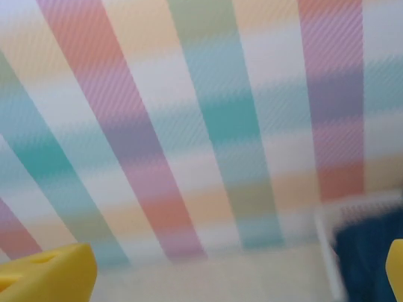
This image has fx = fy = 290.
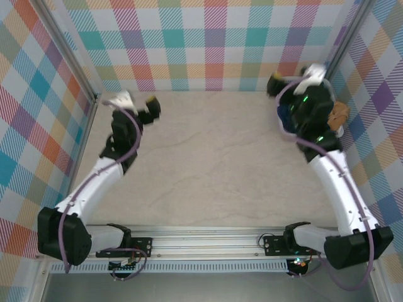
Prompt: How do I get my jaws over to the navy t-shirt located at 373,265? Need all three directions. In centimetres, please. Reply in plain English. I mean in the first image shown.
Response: Shift 18.4 centimeters to the right, 24.6 centimeters down and 21.5 centimeters forward.

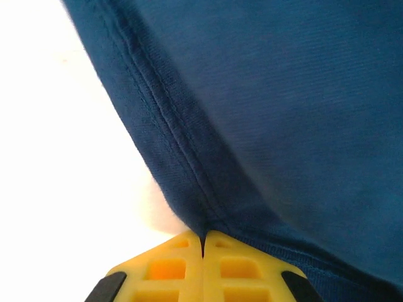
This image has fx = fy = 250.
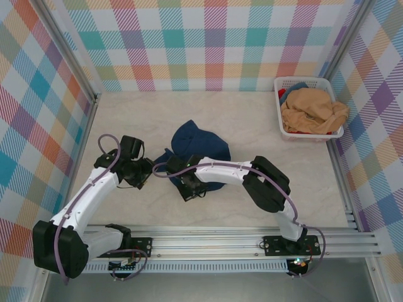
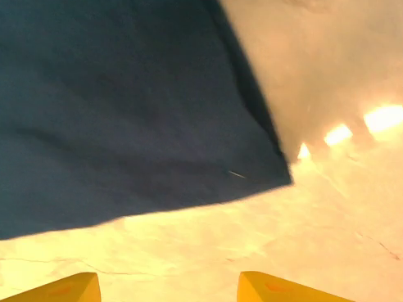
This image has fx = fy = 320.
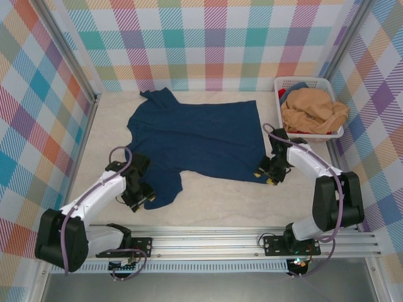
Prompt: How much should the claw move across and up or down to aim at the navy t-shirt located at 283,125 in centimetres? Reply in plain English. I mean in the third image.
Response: Adjust 2.3 centimeters to the right and 4.8 centimeters up.

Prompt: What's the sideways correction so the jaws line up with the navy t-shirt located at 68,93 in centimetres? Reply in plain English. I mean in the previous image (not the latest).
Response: Estimate: 3.6 centimeters to the left.

